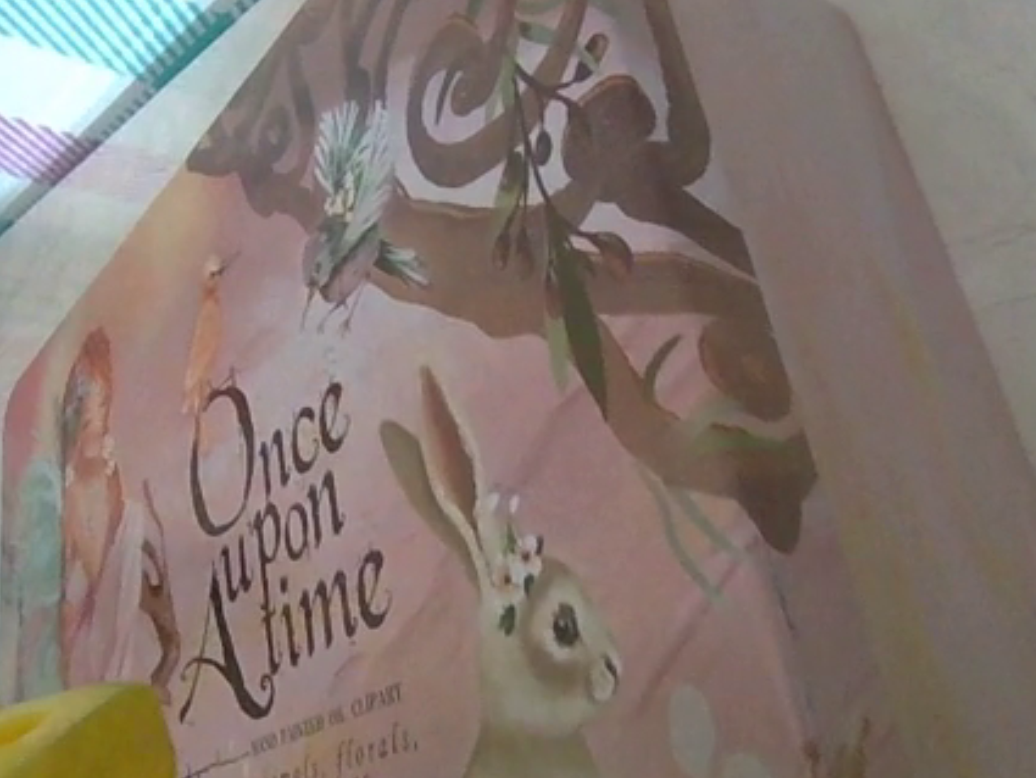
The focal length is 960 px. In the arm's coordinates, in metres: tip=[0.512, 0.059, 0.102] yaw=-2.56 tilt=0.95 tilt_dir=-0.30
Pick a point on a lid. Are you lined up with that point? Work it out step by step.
Lid: pixel (496, 584)
Going straight down, the gripper lands at: (666, 724)
Gap right in the image ≈ -0.027 m
Gap up in the image ≈ 0.014 m
Image right, in the arm's axes = (cos(yaw), sin(yaw)) = (cos(-2.56), sin(-2.56)) = (-0.836, -0.549)
Image up, in the arm's axes = (-sin(yaw), cos(yaw)) = (0.549, -0.836)
Move = gap right · image right + gap up · image up = -0.027 · (-0.836, -0.549) + 0.014 · (0.549, -0.836) = (0.030, 0.003) m
Goal = tip + move = (0.512, 0.059) + (0.030, 0.003) = (0.542, 0.062) m
Length of the move = √(0.030² + 0.003²) = 0.030 m
Lined up (within 0.02 m)? 0.030 ≥ 0.02, so no
